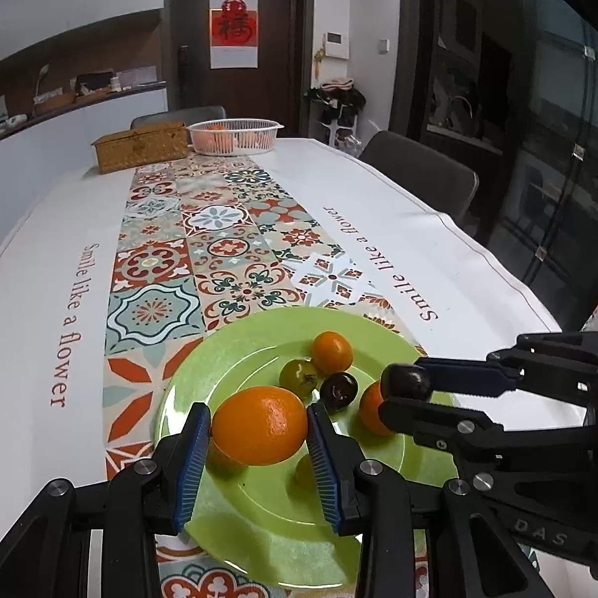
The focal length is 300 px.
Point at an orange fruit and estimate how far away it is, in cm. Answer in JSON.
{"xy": [259, 426], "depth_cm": 10.5}
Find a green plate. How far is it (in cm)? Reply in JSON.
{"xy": [256, 520], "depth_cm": 15.7}
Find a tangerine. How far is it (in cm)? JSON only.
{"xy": [371, 400], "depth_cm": 18.6}
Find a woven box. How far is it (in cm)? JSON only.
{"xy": [156, 143], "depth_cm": 64.3}
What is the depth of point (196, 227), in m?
0.408
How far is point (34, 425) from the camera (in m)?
0.199
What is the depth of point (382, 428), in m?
0.181
